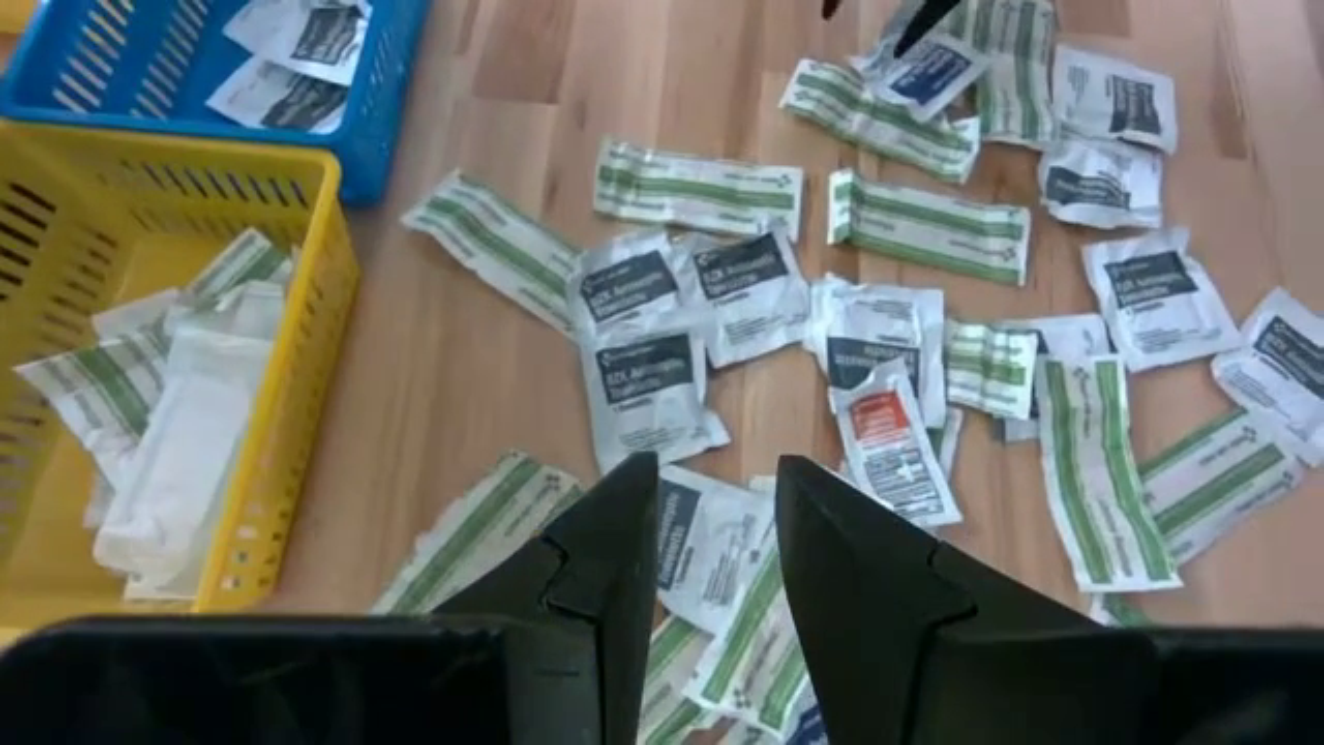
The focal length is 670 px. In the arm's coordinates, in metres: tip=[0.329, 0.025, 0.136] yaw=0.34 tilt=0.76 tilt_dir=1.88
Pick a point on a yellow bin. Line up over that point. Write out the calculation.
Yellow bin: pixel (247, 448)
Going straight down, the gripper lands at: (687, 585)
Error right in the image ≈ -0.124 m
Error up in the image ≈ 0.030 m
Image right, in the arm's axes = (cos(yaw), sin(yaw)) = (cos(0.34), sin(0.34)) = (0.943, 0.333)
Image up, in the arm's axes = (-sin(yaw), cos(yaw)) = (-0.333, 0.943)
Move = error right × image right + error up × image up = -0.124 × (0.943, 0.333) + 0.030 × (-0.333, 0.943) = (-0.127, -0.013) m
Goal = tip + move = (0.329, 0.025) + (-0.127, -0.013) = (0.202, 0.012) m
Distance to move = √((-0.127)² + (-0.013)²) = 0.128 m
Lined up before moving (within 0.02 m)? 0.128 ≥ 0.02, so no
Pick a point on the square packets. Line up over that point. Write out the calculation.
Square packets: pixel (652, 390)
Going straight down, the gripper lands at: (687, 585)
Error right in the image ≈ -0.012 m
Error up in the image ≈ 0.069 m
Image right, in the arm's axes = (cos(yaw), sin(yaw)) = (cos(0.34), sin(0.34)) = (0.943, 0.333)
Image up, in the arm's axes = (-sin(yaw), cos(yaw)) = (-0.333, 0.943)
Move = error right × image right + error up × image up = -0.012 × (0.943, 0.333) + 0.069 × (-0.333, 0.943) = (-0.034, 0.061) m
Goal = tip + move = (0.329, 0.025) + (-0.034, 0.061) = (0.295, 0.086) m
Distance to move = √((-0.034)² + 0.061²) = 0.070 m
Lined up before moving (within 0.02 m)? 0.070 ≥ 0.02, so no
